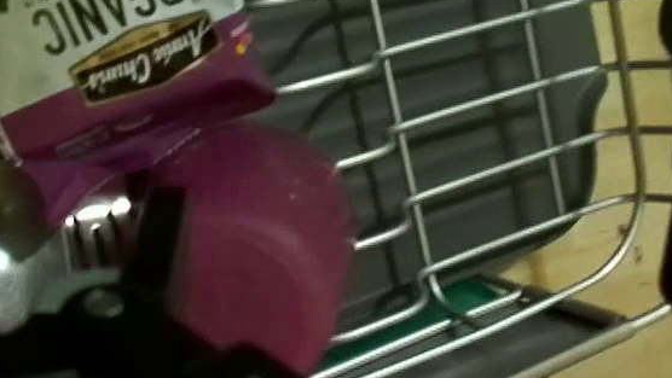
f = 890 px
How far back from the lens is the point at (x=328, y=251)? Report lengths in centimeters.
The depth is 24.8 cm.
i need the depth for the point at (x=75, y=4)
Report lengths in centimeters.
Looks like 24.8 cm.
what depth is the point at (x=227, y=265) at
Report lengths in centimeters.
That's 22.9 cm.
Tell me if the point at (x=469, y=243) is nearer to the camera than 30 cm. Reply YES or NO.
NO
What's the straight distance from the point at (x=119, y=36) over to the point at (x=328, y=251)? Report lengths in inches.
About 3.4 in, straight-line.
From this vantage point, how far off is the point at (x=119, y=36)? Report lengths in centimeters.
Estimated at 25.4 cm.
